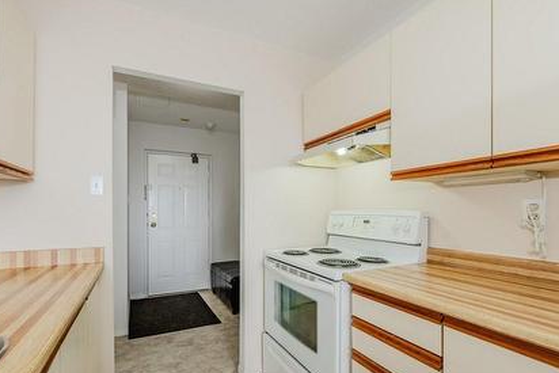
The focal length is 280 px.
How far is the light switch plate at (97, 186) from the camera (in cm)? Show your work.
Opposite edges: (97, 175), (97, 195)
Actual size ≈ 11.9 cm
Size in the image = 195 − 175 = 20 px
Distance = focal length × actual size / size in the image = 280 × 11.9 / 20 = 166.6 cm
